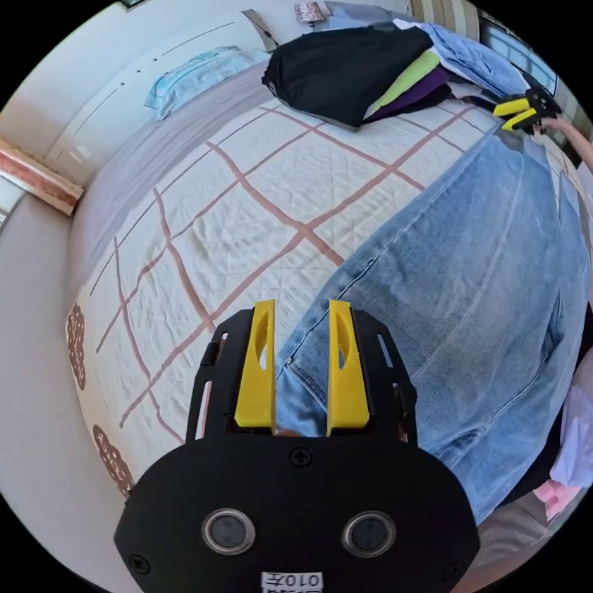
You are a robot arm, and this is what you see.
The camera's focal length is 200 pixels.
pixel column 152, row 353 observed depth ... 29.5 cm.
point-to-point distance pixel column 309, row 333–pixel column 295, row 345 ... 2.0 cm.
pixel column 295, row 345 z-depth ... 20.9 cm.
